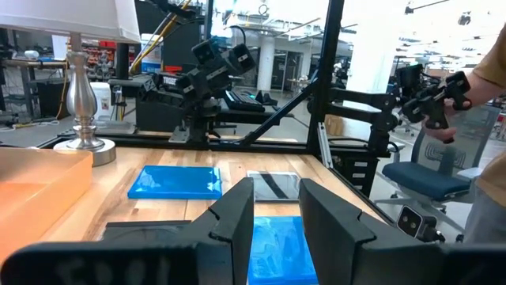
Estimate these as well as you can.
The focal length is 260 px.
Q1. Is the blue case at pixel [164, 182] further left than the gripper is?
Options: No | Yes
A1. Yes

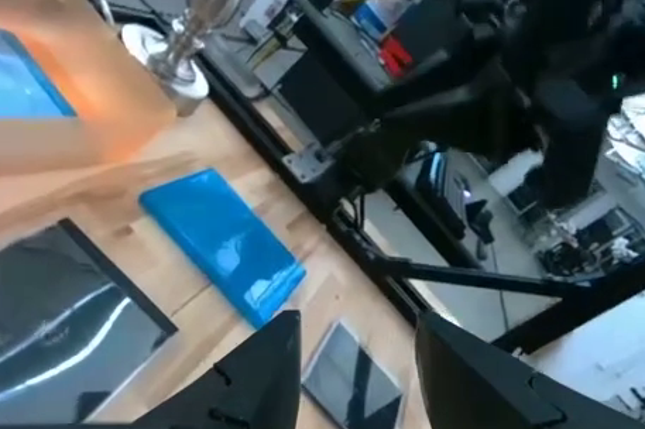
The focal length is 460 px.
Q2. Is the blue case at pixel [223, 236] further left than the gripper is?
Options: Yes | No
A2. Yes

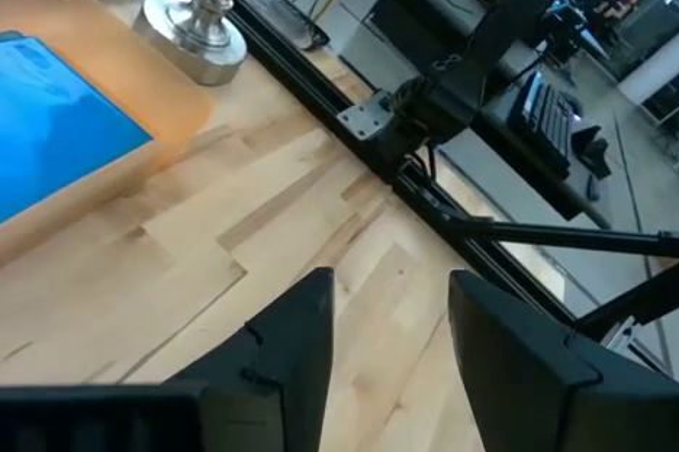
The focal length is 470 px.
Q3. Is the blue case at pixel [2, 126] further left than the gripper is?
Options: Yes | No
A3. Yes

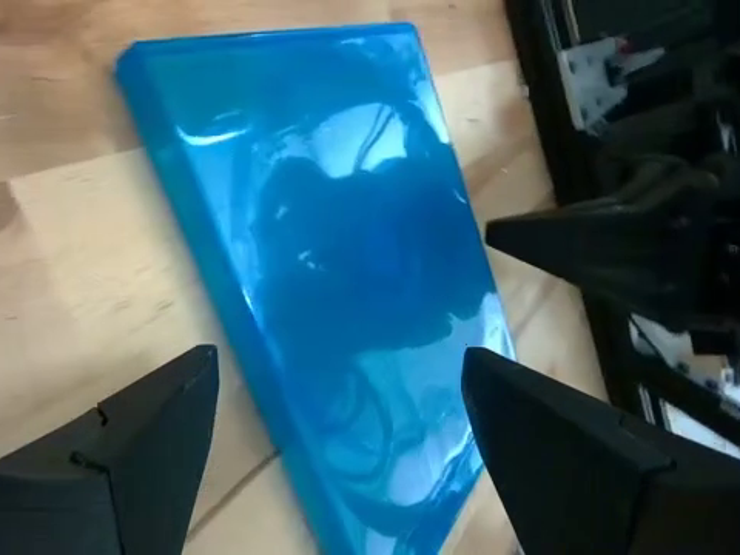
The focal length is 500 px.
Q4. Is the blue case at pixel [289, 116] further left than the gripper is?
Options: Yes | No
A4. Yes

